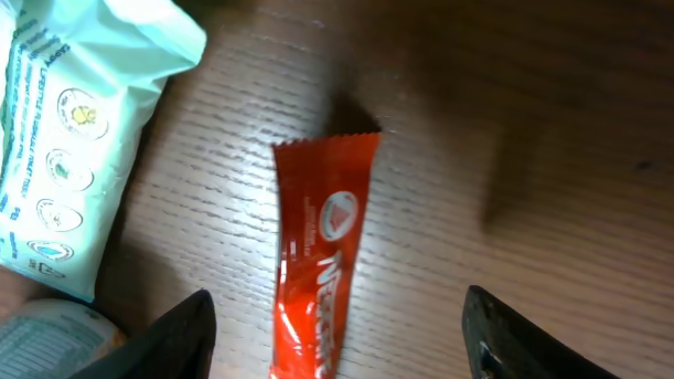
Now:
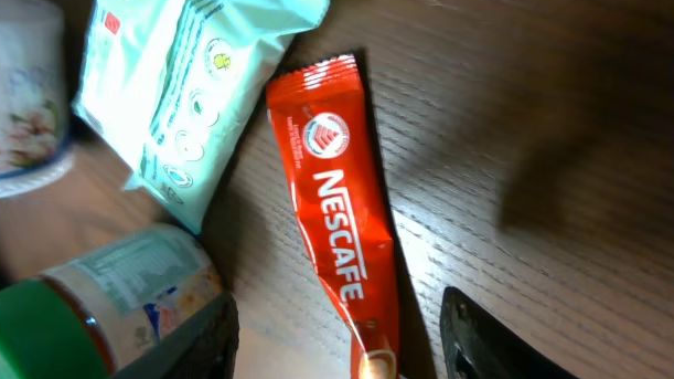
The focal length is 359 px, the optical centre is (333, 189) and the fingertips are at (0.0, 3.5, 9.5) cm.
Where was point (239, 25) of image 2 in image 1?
[98, 71]
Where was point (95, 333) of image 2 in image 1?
out of view
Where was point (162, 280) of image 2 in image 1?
[56, 374]
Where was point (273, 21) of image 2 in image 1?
[142, 62]
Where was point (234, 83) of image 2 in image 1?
[106, 138]
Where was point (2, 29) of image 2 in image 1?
out of view
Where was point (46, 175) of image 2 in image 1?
out of view
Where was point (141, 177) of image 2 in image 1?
out of view
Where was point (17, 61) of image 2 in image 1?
out of view
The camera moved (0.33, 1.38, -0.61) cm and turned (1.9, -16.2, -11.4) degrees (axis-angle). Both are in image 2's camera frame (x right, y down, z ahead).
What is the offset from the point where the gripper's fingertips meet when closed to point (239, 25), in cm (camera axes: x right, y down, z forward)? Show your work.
In image 1: (98, 71)
Lens distortion: small
Corrected for the turn = (98, 71) rotated by (-1.9, 16.2, 11.4) degrees = (246, 68)
Shift in y = 68 - 25 = 43 px
Pixels from centre = 68 - 189 = -121 px
Depth = (focal length · move down - pixels from centre · move ahead) / shift = (359 · 1.38 - (-121) · (-0.61)) / 43 = (495.42 - 73.81) / 43 = 421.61 / 43 = 9.8 cm
Right of the camera = (x - centre x) · depth / focal length = (239 - 333) · 9.8 / 359 = -2.6 cm
Down from the camera = (y - centre y) · depth / focal length = (25 - 189) · 9.8 / 359 = -4.5 cm
From the fingertips = (right, down, depth) - fingertips = (-2.6, -4.5, 9.8) - (0.0, 3.5, 9.5) = (-2.6, -8.0, 0.3) cm
Would closing now pinch that exact spot? no
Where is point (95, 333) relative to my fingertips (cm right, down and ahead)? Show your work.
In image 1: out of view, so can't triangulate
Depth by eye ≈ 13.1 cm
Right of the camera = (x - centre x) · depth / focal length = (95 - 333) · 13.1 / 359 = -8.7 cm
Down from the camera = (y - centre y) · depth / focal length = (333 - 189) · 13.1 / 359 = 5.3 cm
From the fingertips = (right, down, depth) - fingertips = (-8.7, 5.3, 13.1) - (0.0, 3.5, 9.5) = (-8.7, 1.8, 3.6) cm
Would closing now pinch that exact spot? no
